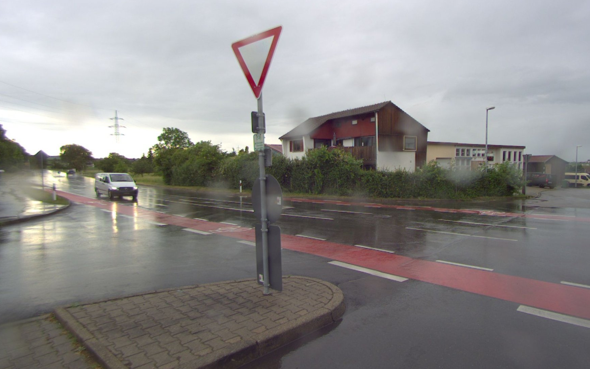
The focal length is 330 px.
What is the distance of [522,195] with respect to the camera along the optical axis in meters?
24.0

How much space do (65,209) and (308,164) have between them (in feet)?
53.9

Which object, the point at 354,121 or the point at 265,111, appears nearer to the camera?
the point at 265,111

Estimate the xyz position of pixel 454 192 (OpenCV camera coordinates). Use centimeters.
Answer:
(1082, 51, 2222)

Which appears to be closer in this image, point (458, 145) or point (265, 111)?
point (265, 111)

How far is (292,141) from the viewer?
40652 mm

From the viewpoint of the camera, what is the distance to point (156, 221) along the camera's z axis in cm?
1192

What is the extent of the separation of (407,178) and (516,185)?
326 inches

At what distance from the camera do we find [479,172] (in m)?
23.0

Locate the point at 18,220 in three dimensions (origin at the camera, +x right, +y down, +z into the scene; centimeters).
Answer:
(-952, 120, 1188)

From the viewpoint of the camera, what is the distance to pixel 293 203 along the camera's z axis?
1120 inches

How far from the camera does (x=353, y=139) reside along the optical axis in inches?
1438

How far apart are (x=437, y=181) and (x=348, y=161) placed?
20.3ft

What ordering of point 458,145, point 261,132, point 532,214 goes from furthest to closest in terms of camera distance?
point 458,145 > point 532,214 > point 261,132

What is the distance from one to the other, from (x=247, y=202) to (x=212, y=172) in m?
34.0

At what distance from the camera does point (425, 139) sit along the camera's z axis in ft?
117

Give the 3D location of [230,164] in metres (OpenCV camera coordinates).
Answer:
(-6.46, -1.92, 33.82)

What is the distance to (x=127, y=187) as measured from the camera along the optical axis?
1032 inches

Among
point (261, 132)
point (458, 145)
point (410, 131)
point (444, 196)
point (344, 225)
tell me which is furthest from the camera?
point (458, 145)

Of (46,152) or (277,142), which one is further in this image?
(277,142)

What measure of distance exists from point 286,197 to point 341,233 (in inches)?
246

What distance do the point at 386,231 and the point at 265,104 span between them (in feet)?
66.4

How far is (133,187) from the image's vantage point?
26445mm
